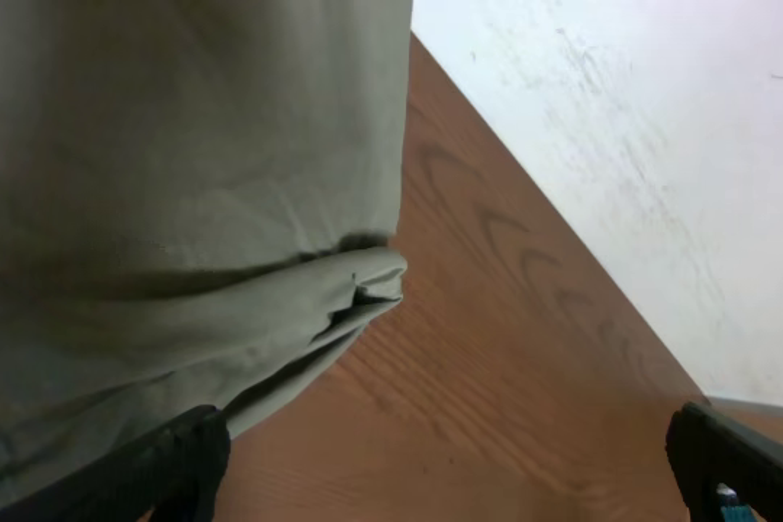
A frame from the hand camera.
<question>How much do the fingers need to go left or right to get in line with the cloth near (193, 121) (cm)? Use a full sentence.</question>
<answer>The left-right offset of the cloth near (193, 121) with respect to the end effector is 11.4 centimetres left.</answer>
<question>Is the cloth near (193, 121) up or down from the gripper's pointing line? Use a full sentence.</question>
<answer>For pointing at the cloth near (193, 121), the required vertical shift in the end effector's frame is up.</answer>
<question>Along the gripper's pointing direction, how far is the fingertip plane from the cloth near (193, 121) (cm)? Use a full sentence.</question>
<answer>Counting only the direction the gripper points, the cloth near (193, 121) is ahead of the jaw tips by 14.3 centimetres.</answer>
